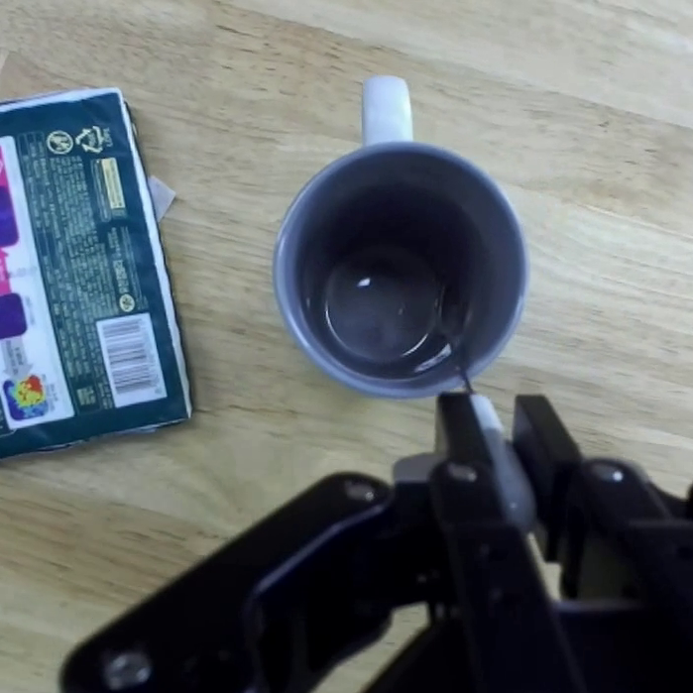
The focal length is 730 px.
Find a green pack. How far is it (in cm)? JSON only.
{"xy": [40, 282], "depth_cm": 33.0}
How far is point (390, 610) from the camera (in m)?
0.125
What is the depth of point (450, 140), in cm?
36.9
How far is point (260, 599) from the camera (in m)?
0.095
